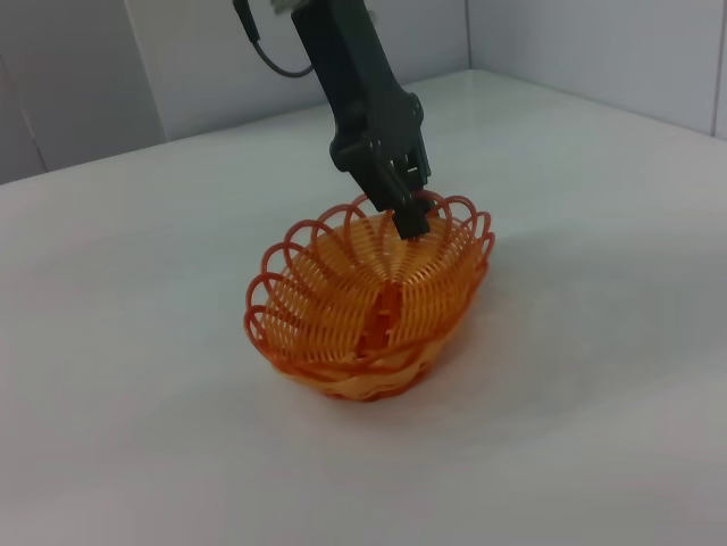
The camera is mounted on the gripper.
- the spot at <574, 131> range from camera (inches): 25
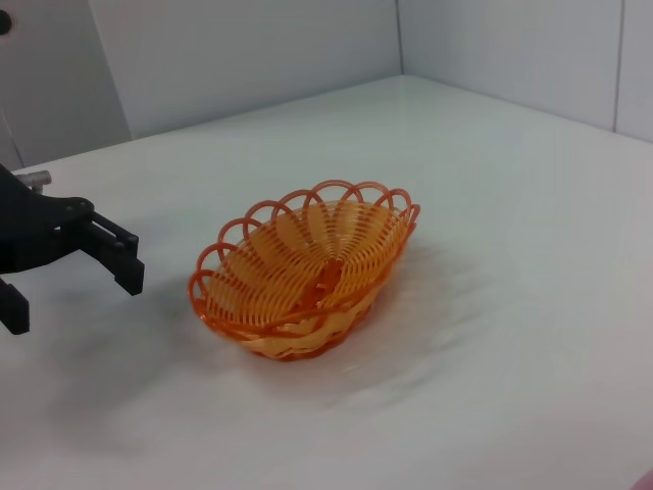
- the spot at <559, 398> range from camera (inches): 11
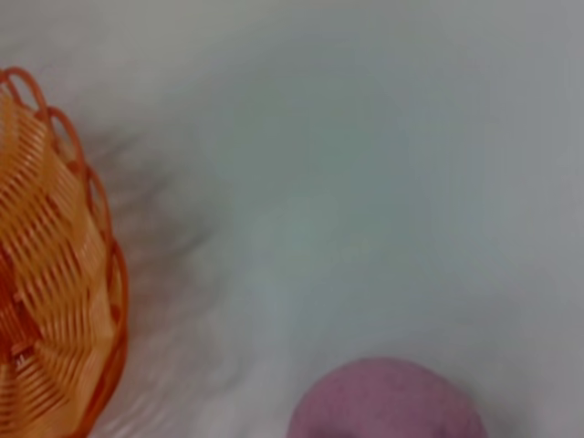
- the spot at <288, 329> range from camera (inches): 9
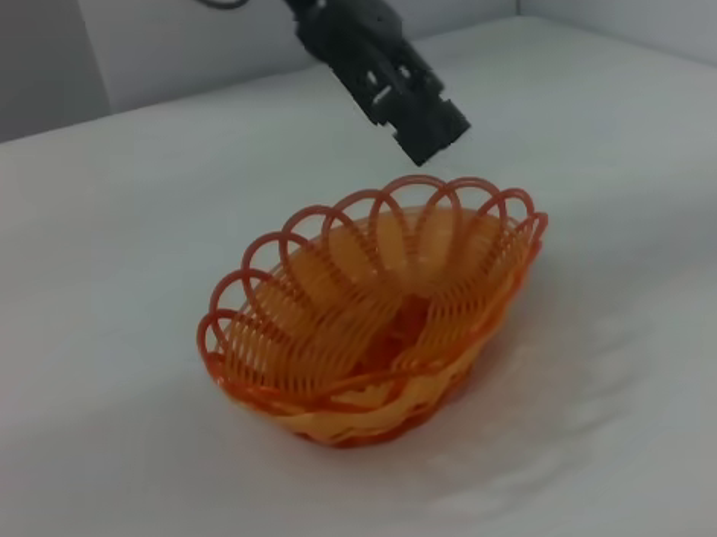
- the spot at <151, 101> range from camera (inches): 32
